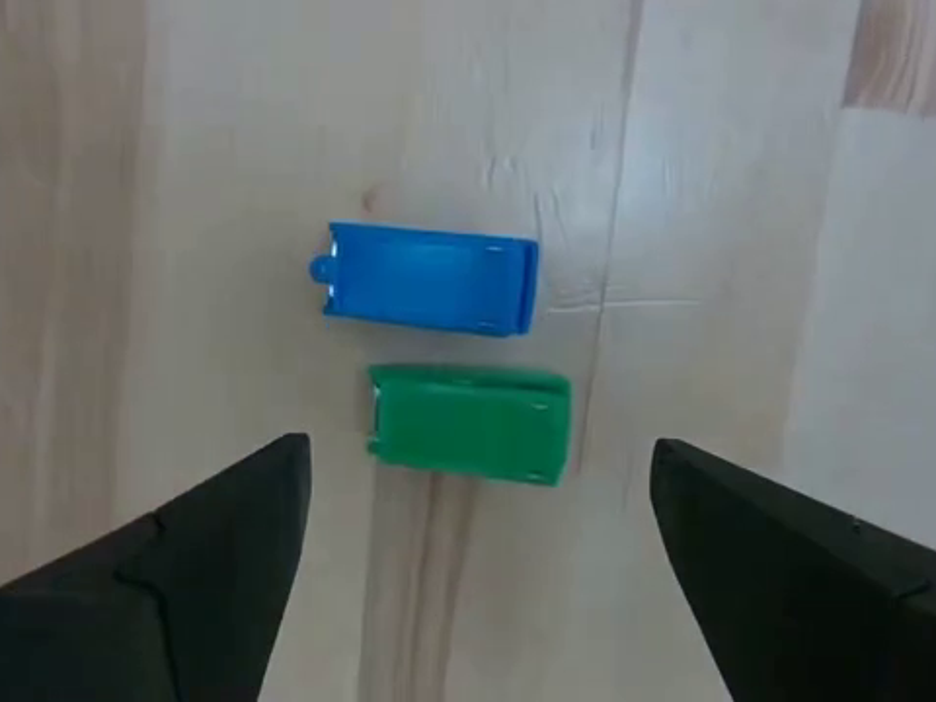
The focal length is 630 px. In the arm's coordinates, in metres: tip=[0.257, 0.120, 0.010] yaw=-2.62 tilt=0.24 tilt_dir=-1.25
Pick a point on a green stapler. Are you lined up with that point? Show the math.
Green stapler: pixel (467, 428)
Going straight down, the gripper lands at: (483, 457)
Gap right in the image ≈ -0.003 m
Gap up in the image ≈ 0.005 m
Image right, in the arm's axes = (cos(yaw), sin(yaw)) = (cos(-2.62), sin(-2.62)) = (-0.867, -0.498)
Image up, in the arm's axes = (-sin(yaw), cos(yaw)) = (0.498, -0.867)
Move = gap right × image right + gap up × image up = -0.003 × (-0.867, -0.498) + 0.005 × (0.498, -0.867) = (0.005, -0.003) m
Goal = tip + move = (0.257, 0.120) + (0.005, -0.003) = (0.262, 0.117) m
Length of the move = √(0.005² + (-0.003)²) = 0.006 m
Lined up (within 0.02 m)? 0.006 < 0.02, so yes
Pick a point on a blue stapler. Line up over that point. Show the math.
Blue stapler: pixel (433, 277)
Going straight down, the gripper lands at: (483, 457)
Gap right in the image ≈ -0.008 m
Gap up in the image ≈ 0.031 m
Image right, in the arm's axes = (cos(yaw), sin(yaw)) = (cos(-2.62), sin(-2.62)) = (-0.867, -0.498)
Image up, in the arm's axes = (-sin(yaw), cos(yaw)) = (0.498, -0.867)
Move = gap right × image right + gap up × image up = -0.008 × (-0.867, -0.498) + 0.031 × (0.498, -0.867) = (0.022, -0.023) m
Goal = tip + move = (0.257, 0.120) + (0.022, -0.023) = (0.279, 0.097) m
Length of the move = √(0.022² + (-0.023)²) = 0.032 m
Lined up already (within 0.02 m)? 0.032 ≥ 0.02, so no
